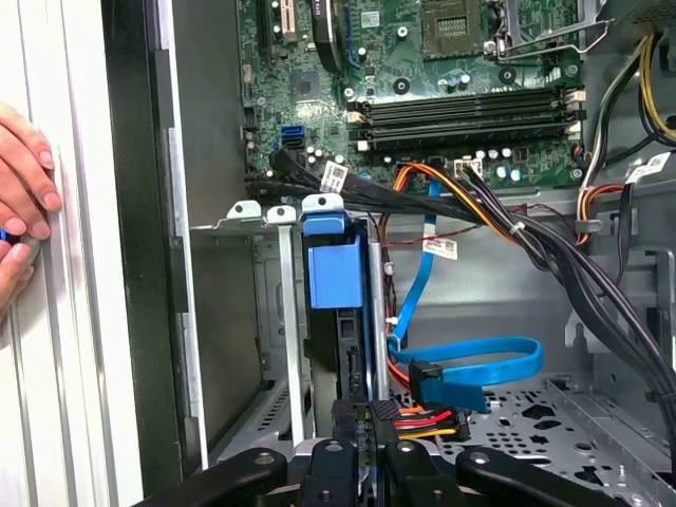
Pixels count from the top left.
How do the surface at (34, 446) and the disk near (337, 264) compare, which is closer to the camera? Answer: disk near (337, 264)
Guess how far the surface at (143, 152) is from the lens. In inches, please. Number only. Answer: 6.6
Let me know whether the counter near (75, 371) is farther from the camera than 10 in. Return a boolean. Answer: true
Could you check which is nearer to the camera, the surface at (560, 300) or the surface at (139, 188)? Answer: surface at (139, 188)
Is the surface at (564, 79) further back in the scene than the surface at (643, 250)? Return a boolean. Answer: true
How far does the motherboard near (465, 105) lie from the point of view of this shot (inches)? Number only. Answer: 11.6
